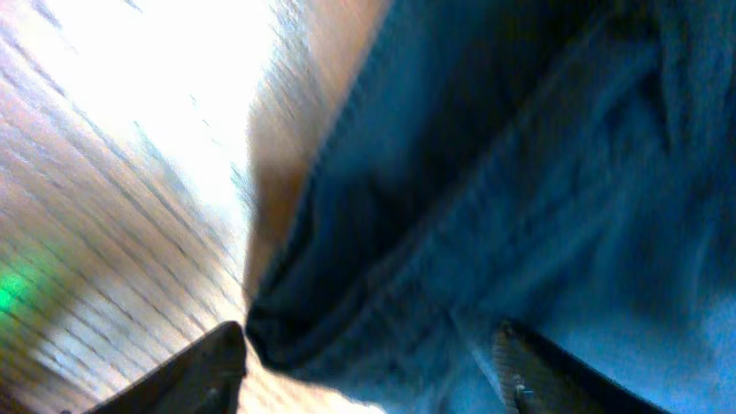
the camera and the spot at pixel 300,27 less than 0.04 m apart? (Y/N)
N
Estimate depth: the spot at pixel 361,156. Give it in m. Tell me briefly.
The spot at pixel 361,156 is at a depth of 0.080 m.
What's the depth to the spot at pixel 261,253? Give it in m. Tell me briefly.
The distance between the lens and the spot at pixel 261,253 is 0.093 m.
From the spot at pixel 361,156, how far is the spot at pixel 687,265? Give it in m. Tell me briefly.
Between the spot at pixel 361,156 and the spot at pixel 687,265, the distance is 0.089 m.
